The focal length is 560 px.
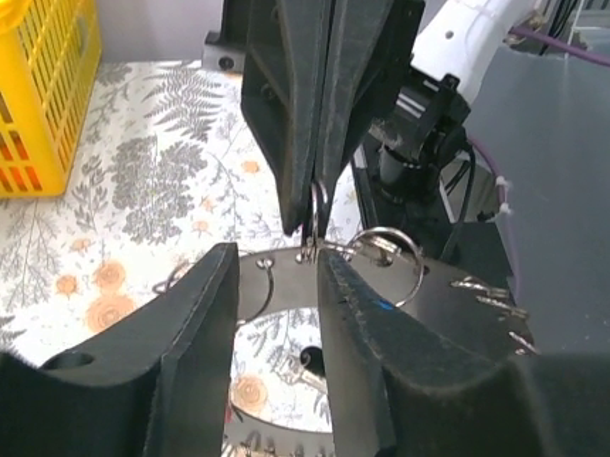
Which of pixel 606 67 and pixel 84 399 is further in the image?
pixel 606 67

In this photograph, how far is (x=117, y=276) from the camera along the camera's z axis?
511 mm

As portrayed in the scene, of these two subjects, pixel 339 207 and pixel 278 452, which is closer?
pixel 278 452

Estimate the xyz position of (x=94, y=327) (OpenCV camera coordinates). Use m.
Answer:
(-0.182, 0.085, 0.479)

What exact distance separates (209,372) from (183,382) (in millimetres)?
25

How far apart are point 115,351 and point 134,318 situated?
0.63 inches

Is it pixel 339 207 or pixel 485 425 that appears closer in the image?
pixel 485 425

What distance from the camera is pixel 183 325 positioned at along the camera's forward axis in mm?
89

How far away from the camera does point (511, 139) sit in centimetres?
64.1

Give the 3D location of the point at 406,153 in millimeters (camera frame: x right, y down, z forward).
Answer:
(88, -65, 485)

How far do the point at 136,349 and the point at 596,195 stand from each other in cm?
61.5

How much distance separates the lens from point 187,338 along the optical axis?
0.08 m

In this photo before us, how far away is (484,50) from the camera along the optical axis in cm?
45.7

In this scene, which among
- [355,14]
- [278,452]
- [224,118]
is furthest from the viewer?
[224,118]

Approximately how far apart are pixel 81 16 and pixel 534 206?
0.53 m

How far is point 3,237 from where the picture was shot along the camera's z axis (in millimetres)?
533

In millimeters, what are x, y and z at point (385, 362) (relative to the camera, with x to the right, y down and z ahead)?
(10, 17, 74)

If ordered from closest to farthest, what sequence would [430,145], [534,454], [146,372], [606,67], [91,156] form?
[534,454] → [146,372] → [430,145] → [91,156] → [606,67]

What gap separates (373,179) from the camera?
57.2 cm

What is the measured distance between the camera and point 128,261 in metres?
0.52

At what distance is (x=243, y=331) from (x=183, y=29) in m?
0.45

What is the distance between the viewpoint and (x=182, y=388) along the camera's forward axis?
0.234ft

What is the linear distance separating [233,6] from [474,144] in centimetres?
47.1
